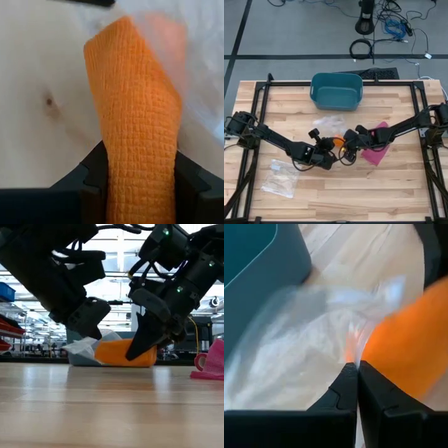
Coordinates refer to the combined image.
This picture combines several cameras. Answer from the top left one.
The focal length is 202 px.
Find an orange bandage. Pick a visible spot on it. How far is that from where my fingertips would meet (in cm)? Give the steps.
Where the fingertips would meet: pixel (135, 147), depth ≈ 10.9 cm
Orange bandage: pixel (137, 112), depth ≈ 7.7 cm
Ahead = object depth - fingertip depth = 7.7 - 10.9 = -3.2 cm
Right of the fingertips ≈ -0.3 cm
Down from the fingertips ≈ -1.9 cm
Straight-line distance = √(ahead² + right² + down²) = √((-3.2)² + (-0.3)² + (-1.9)²) = 3.7 cm
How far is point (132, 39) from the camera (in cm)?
8.9
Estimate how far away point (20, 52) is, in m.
0.172
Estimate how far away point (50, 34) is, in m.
0.174
